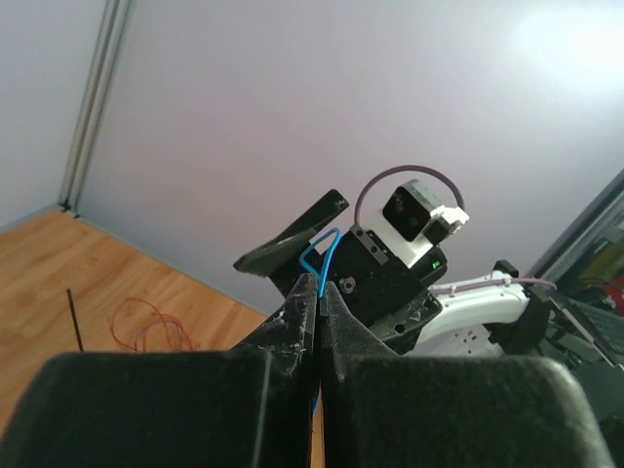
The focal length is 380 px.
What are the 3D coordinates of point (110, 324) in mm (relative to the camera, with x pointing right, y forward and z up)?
(-362, 660, -152)

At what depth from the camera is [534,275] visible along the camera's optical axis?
0.818 m

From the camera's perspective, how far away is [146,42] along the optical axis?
746mm

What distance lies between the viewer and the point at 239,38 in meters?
0.722

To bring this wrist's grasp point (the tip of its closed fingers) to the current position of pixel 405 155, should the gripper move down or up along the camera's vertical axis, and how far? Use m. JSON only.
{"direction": "up", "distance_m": 0.184}

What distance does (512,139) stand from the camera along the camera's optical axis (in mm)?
731

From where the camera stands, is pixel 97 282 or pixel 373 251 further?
pixel 97 282

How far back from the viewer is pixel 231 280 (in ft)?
3.085

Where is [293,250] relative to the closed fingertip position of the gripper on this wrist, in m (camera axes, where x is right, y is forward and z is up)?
(-0.020, 0.184, 0.007)

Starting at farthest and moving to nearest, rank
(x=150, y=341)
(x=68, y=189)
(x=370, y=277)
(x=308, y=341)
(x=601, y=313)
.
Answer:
1. (x=68, y=189)
2. (x=601, y=313)
3. (x=150, y=341)
4. (x=370, y=277)
5. (x=308, y=341)

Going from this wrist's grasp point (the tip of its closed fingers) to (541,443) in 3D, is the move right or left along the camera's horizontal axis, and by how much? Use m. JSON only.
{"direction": "right", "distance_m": 0.018}

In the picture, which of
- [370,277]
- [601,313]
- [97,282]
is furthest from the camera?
[601,313]

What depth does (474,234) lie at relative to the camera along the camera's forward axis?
0.816m

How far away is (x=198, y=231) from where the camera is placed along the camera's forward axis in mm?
898

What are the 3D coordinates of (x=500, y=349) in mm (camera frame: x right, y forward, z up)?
(278, 575, -171)

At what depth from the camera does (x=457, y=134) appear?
740mm

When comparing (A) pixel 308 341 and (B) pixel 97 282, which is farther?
(B) pixel 97 282

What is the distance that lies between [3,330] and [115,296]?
0.178m

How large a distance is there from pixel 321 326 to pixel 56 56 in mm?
802

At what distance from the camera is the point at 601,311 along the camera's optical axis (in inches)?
31.30

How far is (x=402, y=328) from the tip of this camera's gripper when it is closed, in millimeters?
172

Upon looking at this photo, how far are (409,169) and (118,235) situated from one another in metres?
0.706

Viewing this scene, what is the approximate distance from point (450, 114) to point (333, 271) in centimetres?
52.4

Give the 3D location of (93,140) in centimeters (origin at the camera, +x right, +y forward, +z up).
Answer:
(-49.8, 83.5, 21.4)

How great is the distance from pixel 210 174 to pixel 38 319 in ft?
1.366

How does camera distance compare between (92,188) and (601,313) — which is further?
(92,188)

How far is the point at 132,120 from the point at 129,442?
2.994 feet
